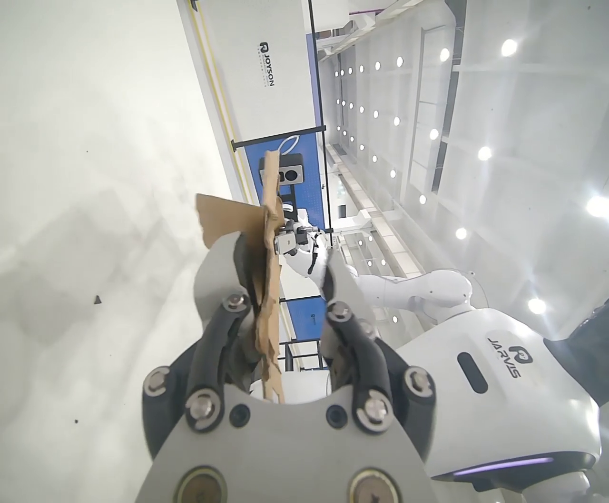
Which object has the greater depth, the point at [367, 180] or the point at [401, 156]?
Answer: I think the point at [367, 180].
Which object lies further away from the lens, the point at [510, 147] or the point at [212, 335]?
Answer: It's the point at [510, 147].
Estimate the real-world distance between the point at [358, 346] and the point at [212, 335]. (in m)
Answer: 0.05 m
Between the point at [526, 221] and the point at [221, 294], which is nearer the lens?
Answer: The point at [221, 294] is in front.
